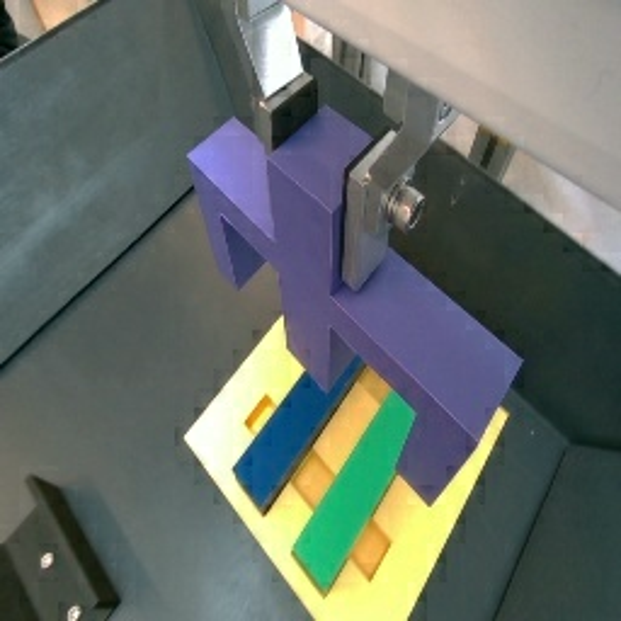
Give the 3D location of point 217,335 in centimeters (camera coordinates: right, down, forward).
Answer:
(-10.8, 2.4, 47.4)

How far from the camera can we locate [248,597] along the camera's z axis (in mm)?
367

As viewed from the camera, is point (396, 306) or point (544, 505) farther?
point (544, 505)

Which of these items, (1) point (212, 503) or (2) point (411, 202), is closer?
(2) point (411, 202)

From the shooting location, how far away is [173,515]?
396 mm

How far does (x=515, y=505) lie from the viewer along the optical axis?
1.303 feet

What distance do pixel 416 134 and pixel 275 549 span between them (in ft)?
1.00

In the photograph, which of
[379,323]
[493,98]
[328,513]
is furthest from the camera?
[328,513]

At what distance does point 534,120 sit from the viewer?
0.202 feet

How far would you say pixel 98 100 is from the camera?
1.621ft

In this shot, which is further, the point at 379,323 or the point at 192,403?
the point at 192,403

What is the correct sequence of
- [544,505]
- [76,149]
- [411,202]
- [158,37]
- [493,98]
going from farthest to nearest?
1. [158,37]
2. [76,149]
3. [544,505]
4. [411,202]
5. [493,98]

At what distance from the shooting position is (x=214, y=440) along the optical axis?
371 millimetres

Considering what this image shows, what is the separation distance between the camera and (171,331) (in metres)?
0.48

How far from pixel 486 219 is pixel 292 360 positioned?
22.8 cm

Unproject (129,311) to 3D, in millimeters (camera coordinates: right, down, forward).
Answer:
(-225, 2, 488)

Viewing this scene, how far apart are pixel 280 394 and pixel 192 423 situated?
11.7 centimetres

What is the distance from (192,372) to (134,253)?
0.548ft

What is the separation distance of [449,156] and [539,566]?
12.29 inches

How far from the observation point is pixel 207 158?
19.1 cm

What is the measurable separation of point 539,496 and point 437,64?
443 mm

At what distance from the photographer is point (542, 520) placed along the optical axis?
1.250 ft

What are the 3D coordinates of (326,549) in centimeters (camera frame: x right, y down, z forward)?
(1.9, 14.8, 31.0)
